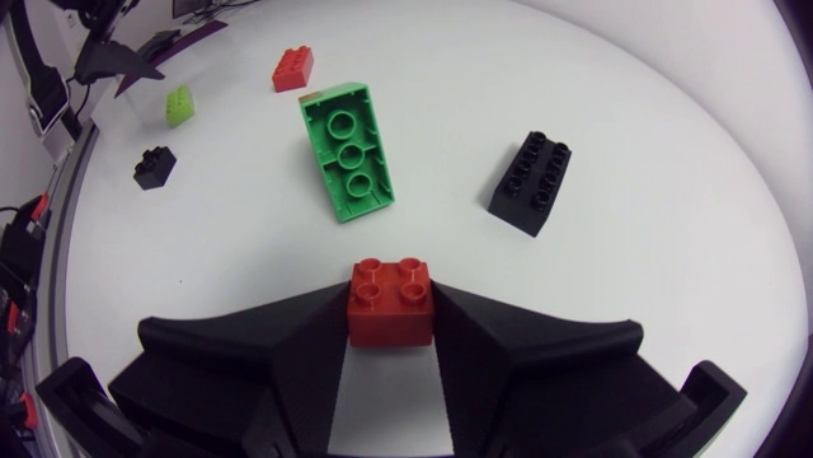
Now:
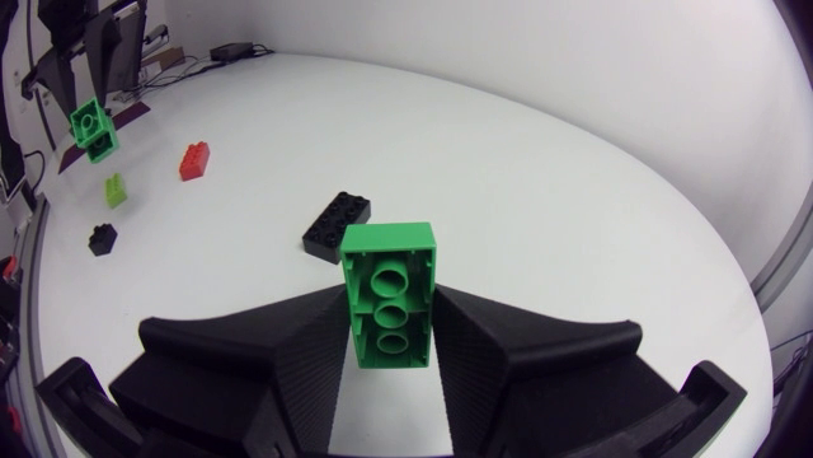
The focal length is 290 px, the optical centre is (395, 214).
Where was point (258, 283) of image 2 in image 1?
[415, 254]
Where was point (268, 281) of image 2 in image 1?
[433, 254]
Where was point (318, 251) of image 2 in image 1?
[514, 211]
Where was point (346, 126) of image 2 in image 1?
[494, 50]
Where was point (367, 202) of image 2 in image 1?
[569, 153]
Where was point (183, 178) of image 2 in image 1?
[277, 89]
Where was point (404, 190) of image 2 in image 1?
[590, 143]
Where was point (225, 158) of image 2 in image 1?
[337, 67]
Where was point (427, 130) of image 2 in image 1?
[587, 75]
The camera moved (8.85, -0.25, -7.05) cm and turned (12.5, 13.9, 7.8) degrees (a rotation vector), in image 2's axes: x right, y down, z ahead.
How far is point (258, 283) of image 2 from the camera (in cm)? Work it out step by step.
Same point in image 1: (415, 254)
Lens distortion: too large to triangulate
Estimated depth ≈ 20.5 cm
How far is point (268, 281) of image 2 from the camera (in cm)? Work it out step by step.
Same point in image 1: (433, 254)
Lens distortion: too large to triangulate
Estimated depth ≈ 20.7 cm
